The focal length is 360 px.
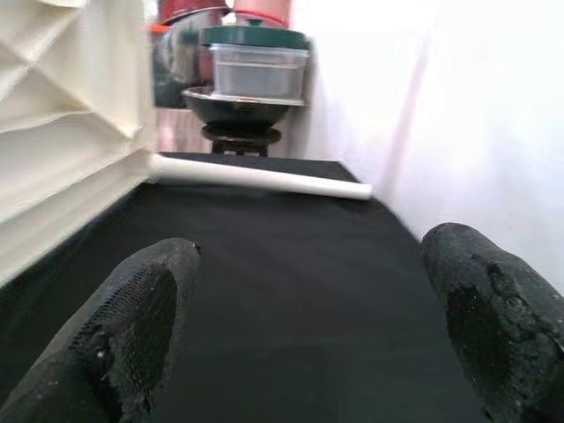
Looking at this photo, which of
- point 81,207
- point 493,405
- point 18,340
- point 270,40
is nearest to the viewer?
point 493,405

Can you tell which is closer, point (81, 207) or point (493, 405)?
point (493, 405)

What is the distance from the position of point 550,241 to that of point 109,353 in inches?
15.08

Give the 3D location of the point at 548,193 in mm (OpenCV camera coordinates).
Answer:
(248, -14, 327)

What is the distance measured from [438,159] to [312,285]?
0.265 metres

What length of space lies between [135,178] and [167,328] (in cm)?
47.6

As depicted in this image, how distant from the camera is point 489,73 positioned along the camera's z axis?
0.400 m

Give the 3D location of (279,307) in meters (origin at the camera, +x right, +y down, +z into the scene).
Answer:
(0.000, 0.091, 0.327)

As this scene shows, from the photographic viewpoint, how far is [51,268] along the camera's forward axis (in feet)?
1.130

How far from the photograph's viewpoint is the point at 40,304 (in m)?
0.298

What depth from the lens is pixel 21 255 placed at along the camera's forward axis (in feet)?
0.996

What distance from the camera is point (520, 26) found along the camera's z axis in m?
0.363

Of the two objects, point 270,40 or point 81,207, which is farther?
point 270,40

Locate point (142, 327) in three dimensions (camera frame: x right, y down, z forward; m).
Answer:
(-0.026, 0.022, 0.067)

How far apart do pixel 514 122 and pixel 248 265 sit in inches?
12.42

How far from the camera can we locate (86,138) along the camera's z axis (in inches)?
14.89

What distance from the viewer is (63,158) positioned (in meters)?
0.343

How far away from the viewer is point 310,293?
349mm

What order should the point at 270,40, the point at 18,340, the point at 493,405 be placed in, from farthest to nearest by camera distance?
the point at 270,40 > the point at 18,340 > the point at 493,405

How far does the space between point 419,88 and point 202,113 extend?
2.407ft

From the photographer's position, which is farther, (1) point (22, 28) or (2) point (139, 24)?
(2) point (139, 24)

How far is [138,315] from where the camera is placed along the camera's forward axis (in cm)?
6.6

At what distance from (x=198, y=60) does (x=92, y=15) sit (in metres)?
1.024
